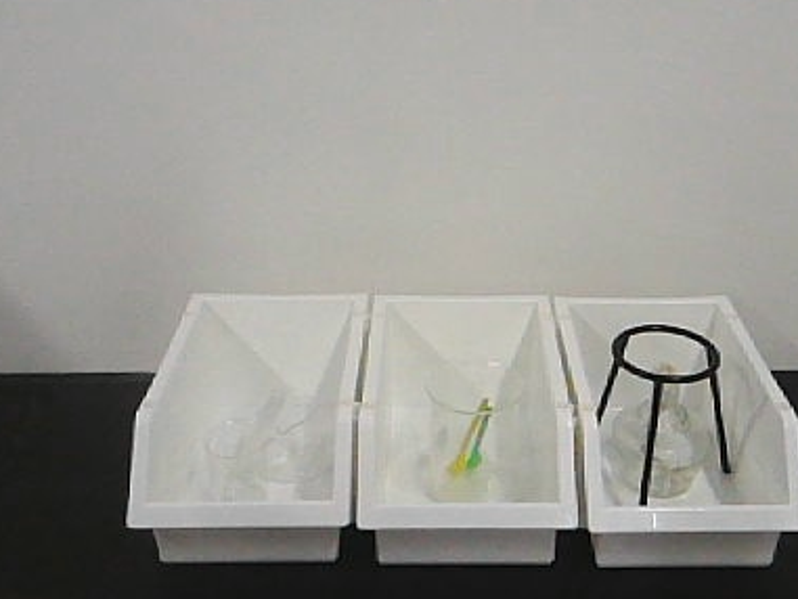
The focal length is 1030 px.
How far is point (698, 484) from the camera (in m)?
0.84
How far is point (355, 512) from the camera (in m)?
0.72
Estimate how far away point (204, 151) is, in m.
0.91
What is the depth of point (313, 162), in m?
0.91
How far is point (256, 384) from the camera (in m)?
0.93
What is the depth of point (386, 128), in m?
0.91
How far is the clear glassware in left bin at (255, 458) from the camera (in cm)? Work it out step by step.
True size ≈ 8.4 cm
Edges: (204, 458), (306, 458)
Size in pixels = 306 - 204 = 102 px
Depth = focal length × true size / size in pixels = 1030 × 8.4 / 102 = 84.8 cm
